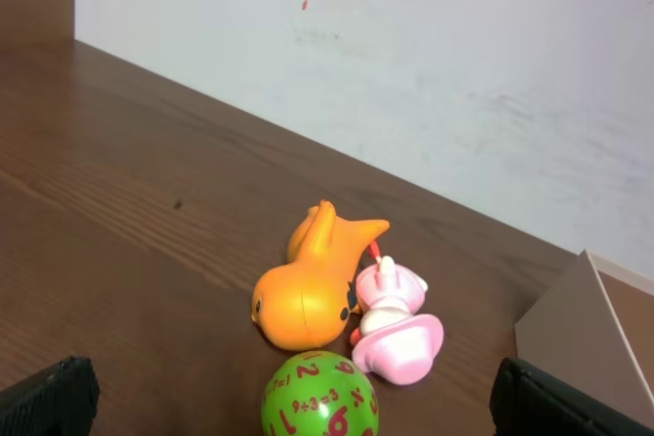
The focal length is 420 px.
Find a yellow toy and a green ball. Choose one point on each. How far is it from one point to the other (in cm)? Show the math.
Yellow toy: pixel (300, 313), depth ~ 27.5 cm
Green ball: pixel (319, 407), depth ~ 21.4 cm
Offset in the image plane ~ 3.7 cm
Depth offset = 27.5 - 21.4 = 6.1 cm
Total distance = sqrt(offset in the image plane**2 + depth offset**2) = sqrt(3.7**2 + 6.1**2) = 7.1 cm
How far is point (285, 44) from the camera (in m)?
0.572
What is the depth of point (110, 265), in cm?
32.5
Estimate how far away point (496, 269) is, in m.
0.491
